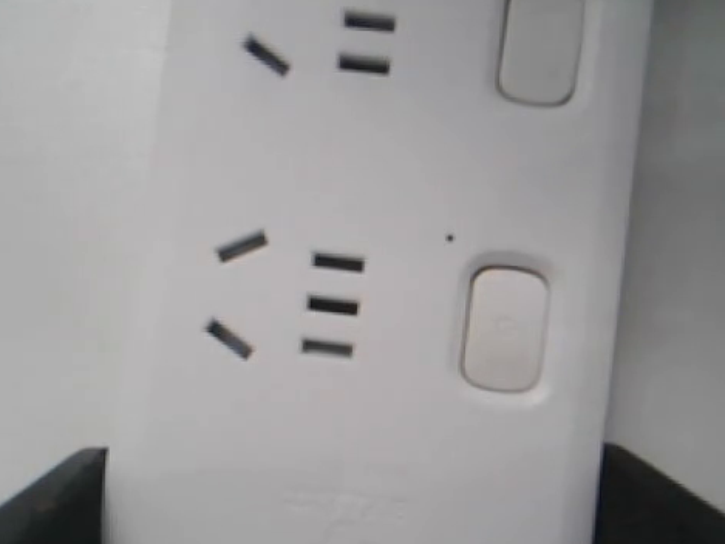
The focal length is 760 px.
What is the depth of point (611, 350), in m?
0.11
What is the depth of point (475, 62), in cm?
11.3
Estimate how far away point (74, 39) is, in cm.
14.6
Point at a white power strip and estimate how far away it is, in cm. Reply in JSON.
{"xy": [353, 472], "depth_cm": 10.9}
